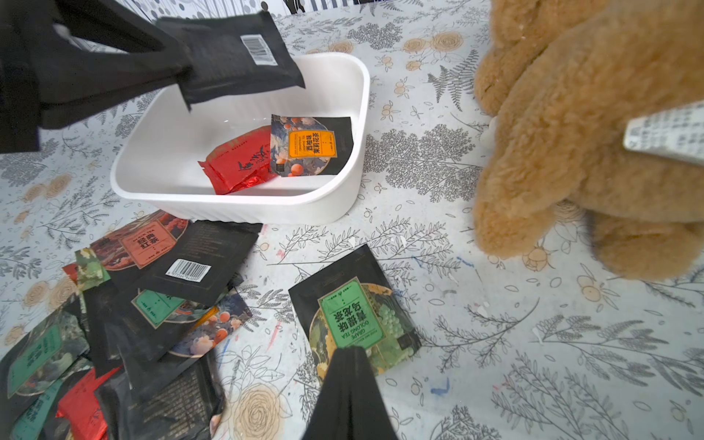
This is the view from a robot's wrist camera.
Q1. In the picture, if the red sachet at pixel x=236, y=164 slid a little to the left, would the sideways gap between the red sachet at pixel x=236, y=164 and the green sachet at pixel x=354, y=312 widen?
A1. yes

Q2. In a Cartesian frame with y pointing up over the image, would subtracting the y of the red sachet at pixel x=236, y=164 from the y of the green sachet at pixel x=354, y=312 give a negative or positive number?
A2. negative

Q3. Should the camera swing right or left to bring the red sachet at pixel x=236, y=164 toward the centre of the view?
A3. left

